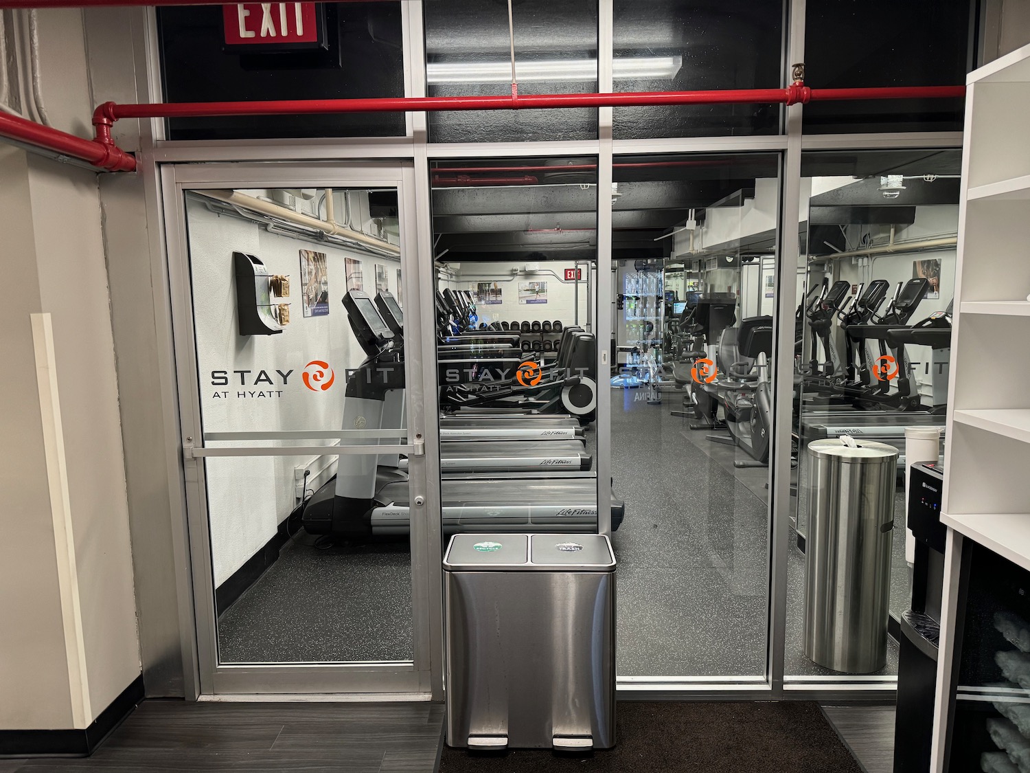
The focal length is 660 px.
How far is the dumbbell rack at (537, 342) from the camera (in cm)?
313.1
